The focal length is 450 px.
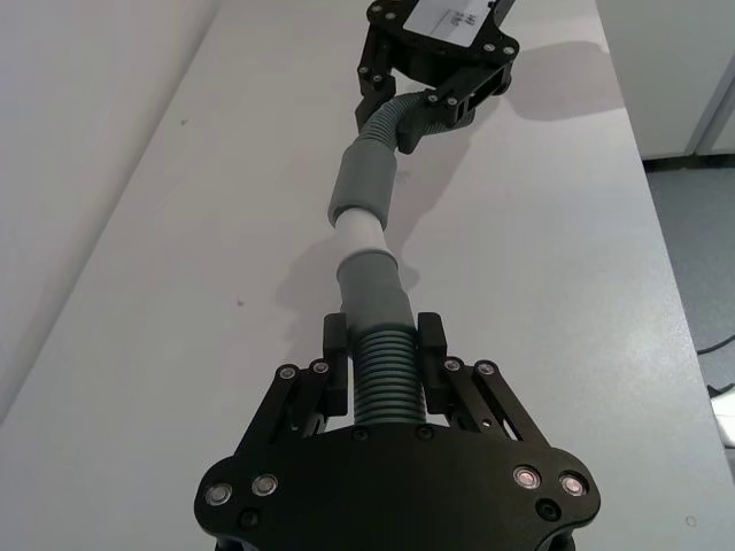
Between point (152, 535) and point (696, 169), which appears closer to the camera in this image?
point (152, 535)

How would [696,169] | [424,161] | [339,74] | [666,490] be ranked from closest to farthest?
[666,490] → [424,161] → [339,74] → [696,169]

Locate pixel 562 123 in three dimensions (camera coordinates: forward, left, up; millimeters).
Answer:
(440, -192, 151)

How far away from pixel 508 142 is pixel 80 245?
0.407 m

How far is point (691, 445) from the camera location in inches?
10.23

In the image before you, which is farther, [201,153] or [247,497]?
[201,153]

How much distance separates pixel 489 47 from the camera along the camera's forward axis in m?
0.254

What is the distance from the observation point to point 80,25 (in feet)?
1.311

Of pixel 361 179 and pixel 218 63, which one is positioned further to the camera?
pixel 218 63

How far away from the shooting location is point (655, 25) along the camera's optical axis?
0.959m

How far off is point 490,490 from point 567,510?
0.016m

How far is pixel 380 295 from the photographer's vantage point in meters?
0.165

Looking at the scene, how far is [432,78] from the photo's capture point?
0.273 meters

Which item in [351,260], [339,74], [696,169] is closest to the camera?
[351,260]

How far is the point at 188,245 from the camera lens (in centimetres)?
39.2

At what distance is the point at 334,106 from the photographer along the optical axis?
0.510 meters

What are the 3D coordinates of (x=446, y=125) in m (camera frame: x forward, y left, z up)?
(0.257, -0.045, 0.087)

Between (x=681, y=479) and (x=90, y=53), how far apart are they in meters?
0.560

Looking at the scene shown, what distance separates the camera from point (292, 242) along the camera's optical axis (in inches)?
15.14

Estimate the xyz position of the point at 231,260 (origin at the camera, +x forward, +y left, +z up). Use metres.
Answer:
(0.376, 0.112, 0.014)

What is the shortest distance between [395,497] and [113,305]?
1.096 feet

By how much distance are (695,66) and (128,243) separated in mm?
1236

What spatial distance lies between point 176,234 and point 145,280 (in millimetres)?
53
